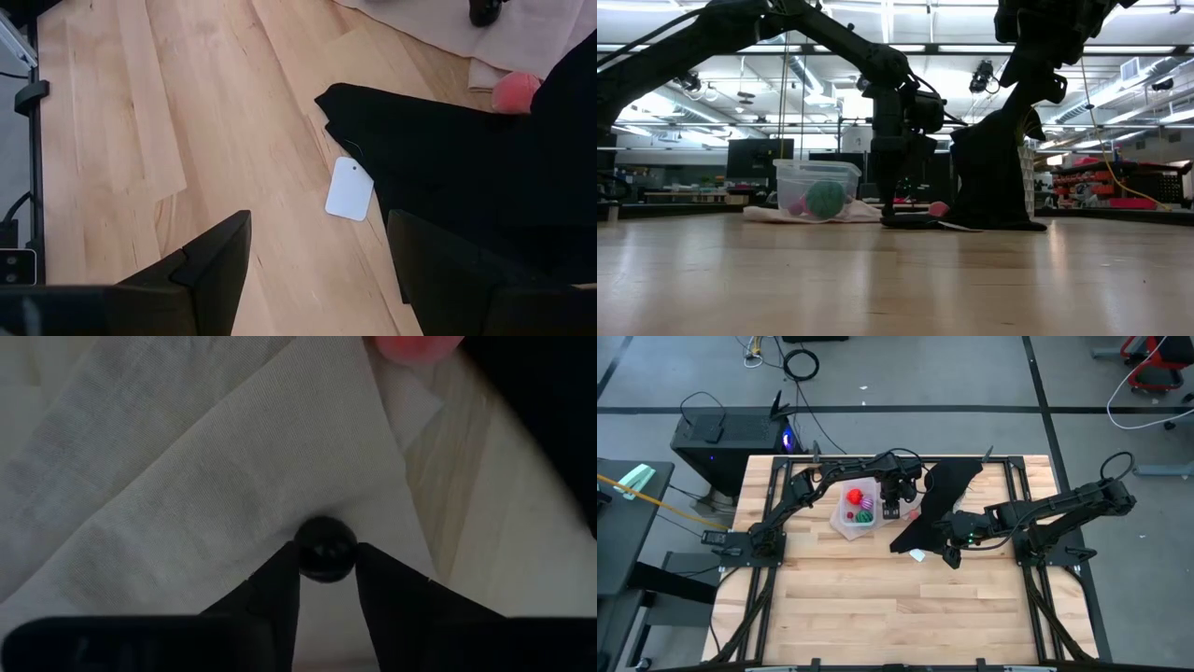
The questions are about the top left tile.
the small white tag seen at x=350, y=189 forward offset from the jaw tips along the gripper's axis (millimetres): 145
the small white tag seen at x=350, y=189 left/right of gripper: right
